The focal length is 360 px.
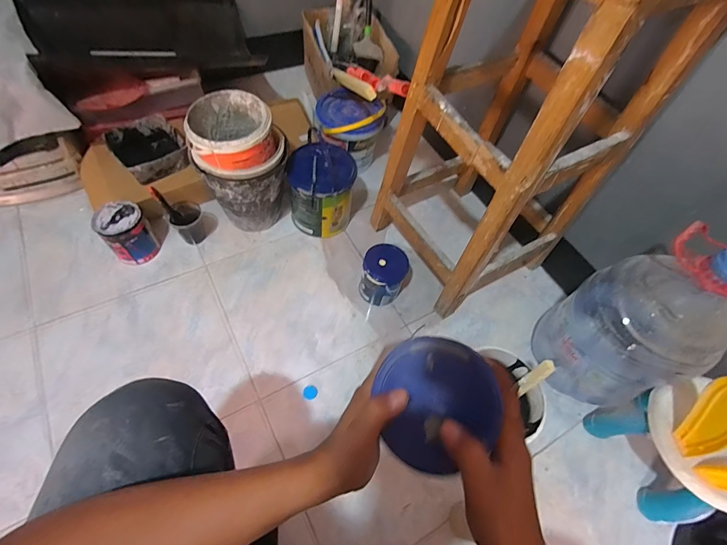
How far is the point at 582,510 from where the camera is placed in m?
0.756

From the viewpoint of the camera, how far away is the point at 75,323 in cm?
85.2

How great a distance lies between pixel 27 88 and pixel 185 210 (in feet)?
1.278

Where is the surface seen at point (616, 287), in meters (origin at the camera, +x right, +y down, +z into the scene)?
(0.476, 0.028, 0.687)

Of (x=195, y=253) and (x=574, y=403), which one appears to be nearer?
(x=574, y=403)

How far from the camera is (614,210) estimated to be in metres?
0.818

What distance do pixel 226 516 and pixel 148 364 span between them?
0.640m

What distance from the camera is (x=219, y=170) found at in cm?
80.7

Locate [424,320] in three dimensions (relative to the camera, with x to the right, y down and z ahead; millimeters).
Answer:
(161, 126, 956)

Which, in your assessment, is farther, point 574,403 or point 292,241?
point 292,241

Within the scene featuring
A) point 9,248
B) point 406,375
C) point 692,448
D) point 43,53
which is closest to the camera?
point 406,375

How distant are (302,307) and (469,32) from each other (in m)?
0.842

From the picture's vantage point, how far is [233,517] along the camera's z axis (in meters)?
0.297

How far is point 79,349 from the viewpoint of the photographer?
0.814m

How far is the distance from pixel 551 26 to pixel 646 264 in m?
0.510

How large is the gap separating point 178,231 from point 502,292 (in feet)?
2.922

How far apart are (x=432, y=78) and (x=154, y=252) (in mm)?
798

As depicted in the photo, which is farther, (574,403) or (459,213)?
(459,213)

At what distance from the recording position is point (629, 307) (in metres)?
0.654

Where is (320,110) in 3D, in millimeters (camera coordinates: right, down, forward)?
(-128, -478, 1077)

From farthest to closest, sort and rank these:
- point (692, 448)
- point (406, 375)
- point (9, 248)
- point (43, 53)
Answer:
1. point (9, 248)
2. point (43, 53)
3. point (692, 448)
4. point (406, 375)

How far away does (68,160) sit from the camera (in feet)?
3.158

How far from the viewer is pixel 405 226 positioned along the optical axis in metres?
0.918
